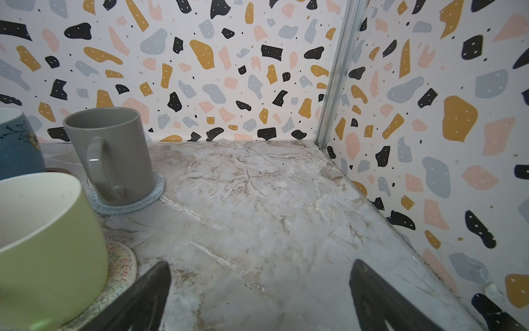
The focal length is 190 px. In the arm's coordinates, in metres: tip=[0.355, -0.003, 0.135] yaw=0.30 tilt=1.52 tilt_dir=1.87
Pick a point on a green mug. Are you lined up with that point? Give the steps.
Green mug: pixel (54, 260)
Going straight down, the gripper lands: below the image
Gap right in the image ≈ -0.143 m
Gap up in the image ≈ 0.023 m
Image right, in the arm's axes = (cos(yaw), sin(yaw)) = (cos(0.30), sin(0.30)) = (0.955, 0.296)
Image up, in the arm's axes = (-sin(yaw), cos(yaw)) = (-0.296, 0.955)
Move = gap right × image right + gap up × image up = -0.143 × (0.955, 0.296) + 0.023 × (-0.296, 0.955) = (-0.143, -0.020) m
Goal = tip + move = (0.355, -0.003) + (-0.143, -0.020) = (0.212, -0.023) m
Distance to move = √((-0.143)² + (-0.020)²) = 0.144 m
Lined up (within 0.02 m)? 0.144 ≥ 0.02, so no
